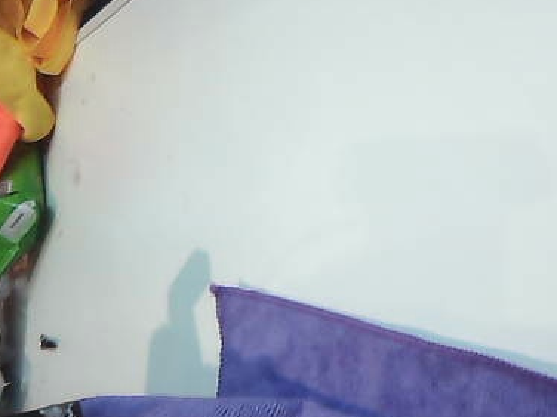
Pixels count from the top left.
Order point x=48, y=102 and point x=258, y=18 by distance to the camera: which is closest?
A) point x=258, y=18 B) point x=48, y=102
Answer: A
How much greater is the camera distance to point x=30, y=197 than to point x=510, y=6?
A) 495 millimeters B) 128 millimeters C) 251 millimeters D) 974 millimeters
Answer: A
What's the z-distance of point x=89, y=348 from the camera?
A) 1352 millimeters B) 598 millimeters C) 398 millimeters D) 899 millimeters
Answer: B
